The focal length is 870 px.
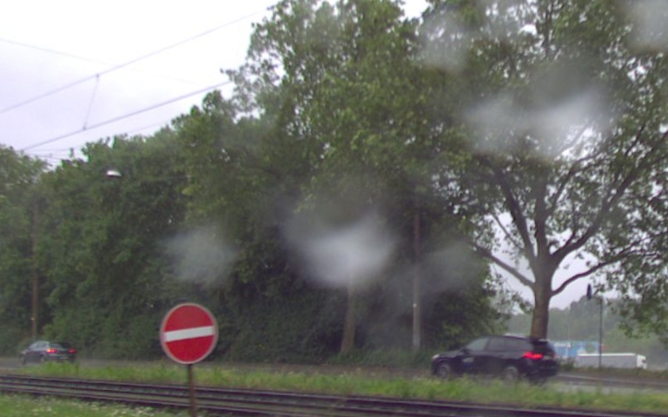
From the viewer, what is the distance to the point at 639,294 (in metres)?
38.2

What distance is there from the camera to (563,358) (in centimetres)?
2575

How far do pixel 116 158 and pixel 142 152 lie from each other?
270cm

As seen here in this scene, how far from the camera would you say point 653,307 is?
103 feet

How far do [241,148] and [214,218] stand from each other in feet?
12.0

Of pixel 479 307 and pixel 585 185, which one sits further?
pixel 479 307

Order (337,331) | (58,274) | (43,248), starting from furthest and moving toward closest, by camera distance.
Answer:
(58,274) > (43,248) > (337,331)

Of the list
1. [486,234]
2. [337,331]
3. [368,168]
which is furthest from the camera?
[486,234]

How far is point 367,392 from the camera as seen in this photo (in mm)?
18910

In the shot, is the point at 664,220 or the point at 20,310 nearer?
the point at 664,220

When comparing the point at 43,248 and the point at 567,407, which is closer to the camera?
the point at 567,407

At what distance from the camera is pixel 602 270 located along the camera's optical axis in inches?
1353

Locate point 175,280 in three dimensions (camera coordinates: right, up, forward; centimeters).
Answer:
(-943, -436, 5547)

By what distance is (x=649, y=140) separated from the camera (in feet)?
112

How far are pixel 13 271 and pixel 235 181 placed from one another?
37.7 metres

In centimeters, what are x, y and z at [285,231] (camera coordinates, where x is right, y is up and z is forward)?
(-246, -125, 4818)

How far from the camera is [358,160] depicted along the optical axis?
3261 cm

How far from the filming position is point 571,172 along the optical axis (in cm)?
3656

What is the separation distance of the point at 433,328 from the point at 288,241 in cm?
910

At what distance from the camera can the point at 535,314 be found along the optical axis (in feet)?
136

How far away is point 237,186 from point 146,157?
17612 millimetres

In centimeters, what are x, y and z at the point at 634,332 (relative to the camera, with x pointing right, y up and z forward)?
(1405, -556, 3877)

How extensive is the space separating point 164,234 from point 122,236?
248cm
